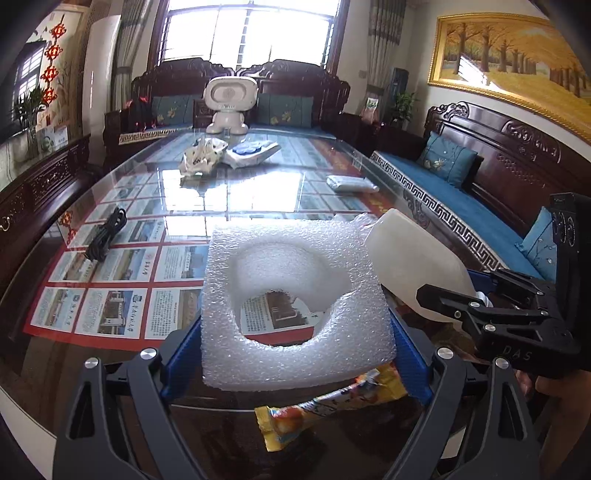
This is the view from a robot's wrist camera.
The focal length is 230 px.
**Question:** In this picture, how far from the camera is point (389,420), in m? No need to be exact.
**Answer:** 0.15 m

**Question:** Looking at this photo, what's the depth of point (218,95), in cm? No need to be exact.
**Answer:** 84 cm

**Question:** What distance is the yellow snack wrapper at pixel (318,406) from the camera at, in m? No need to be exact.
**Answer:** 0.13 m

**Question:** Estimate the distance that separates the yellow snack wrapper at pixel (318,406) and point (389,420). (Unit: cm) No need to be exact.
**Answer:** 9 cm

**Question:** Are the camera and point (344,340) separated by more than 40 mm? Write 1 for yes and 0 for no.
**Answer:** 1

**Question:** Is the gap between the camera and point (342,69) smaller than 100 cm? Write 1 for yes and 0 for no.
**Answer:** 0

